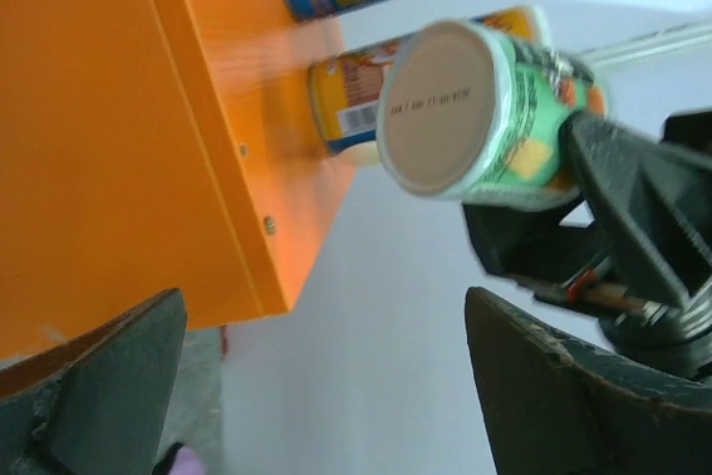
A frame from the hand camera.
Q1. gripper aperture needed for the can at pixel (477,99)? [cm] Return JSON.
A1. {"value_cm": 7.2}

Q2. What's the distance to the can at pixel (477,99) from the camera position? [cm] Return JSON.
A2. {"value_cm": 16.7}

